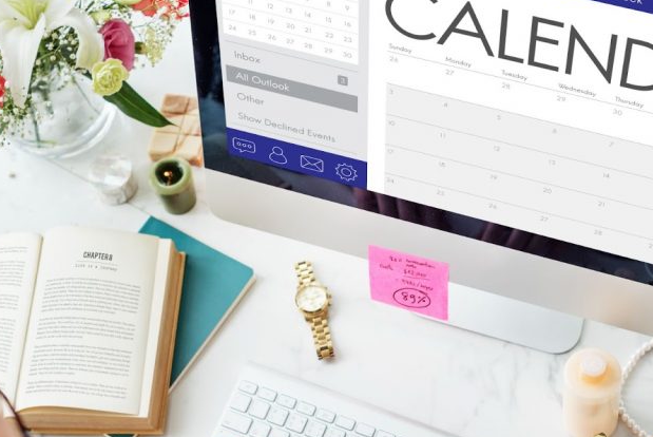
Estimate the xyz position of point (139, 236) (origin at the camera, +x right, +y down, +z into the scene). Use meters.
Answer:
(-0.22, 0.02, 1.31)

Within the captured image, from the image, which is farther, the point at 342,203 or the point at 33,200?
the point at 33,200

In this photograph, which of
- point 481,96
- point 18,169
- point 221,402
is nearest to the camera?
point 481,96

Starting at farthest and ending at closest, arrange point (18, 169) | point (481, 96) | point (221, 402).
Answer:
point (18, 169) → point (221, 402) → point (481, 96)

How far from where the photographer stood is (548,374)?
1214mm

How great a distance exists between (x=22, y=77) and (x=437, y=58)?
474 millimetres

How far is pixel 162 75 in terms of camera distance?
1523 millimetres

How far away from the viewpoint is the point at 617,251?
1.03 m

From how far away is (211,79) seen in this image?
1099 millimetres

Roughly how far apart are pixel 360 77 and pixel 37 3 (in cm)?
41

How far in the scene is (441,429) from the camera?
1179 millimetres

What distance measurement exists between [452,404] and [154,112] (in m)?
0.49

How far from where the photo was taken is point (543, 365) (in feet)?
4.00

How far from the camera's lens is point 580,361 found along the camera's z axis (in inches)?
43.2

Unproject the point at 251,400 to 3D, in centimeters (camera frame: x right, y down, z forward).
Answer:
(-8, 20, 121)

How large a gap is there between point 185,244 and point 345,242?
9.9 inches

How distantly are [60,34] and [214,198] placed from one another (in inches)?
10.7

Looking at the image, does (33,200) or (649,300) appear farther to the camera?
(33,200)

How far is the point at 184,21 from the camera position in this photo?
158 cm

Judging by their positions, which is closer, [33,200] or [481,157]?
[481,157]

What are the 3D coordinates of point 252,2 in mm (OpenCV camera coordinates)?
(-67, -195, 1024)

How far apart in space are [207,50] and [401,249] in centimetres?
28

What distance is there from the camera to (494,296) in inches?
49.5
